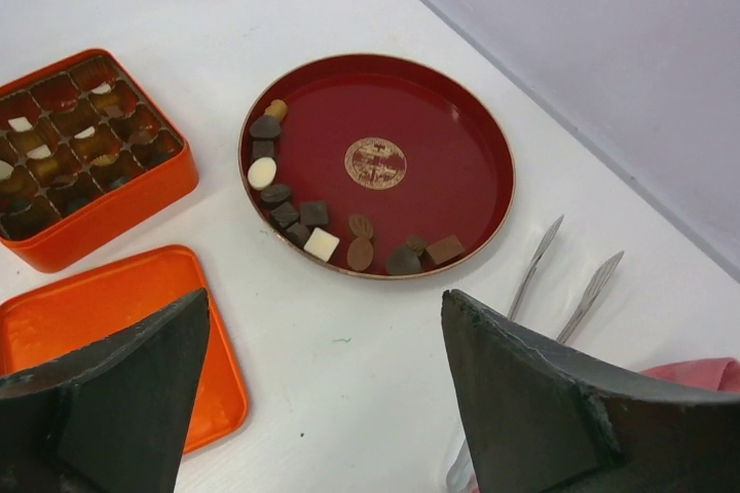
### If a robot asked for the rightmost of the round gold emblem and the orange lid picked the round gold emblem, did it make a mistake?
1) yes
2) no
2

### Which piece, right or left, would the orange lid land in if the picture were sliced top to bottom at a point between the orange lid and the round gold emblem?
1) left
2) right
1

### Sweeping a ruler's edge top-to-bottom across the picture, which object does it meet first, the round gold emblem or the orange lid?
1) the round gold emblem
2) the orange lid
1

